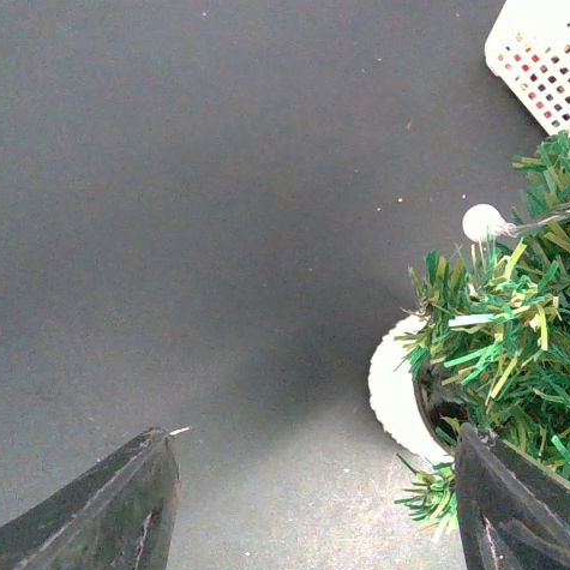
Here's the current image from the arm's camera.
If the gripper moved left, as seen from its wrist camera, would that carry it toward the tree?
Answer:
No.
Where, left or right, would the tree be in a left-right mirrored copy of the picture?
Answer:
Left.
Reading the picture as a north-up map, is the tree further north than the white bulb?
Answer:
No.
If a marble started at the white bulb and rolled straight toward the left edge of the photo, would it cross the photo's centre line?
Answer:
Yes.
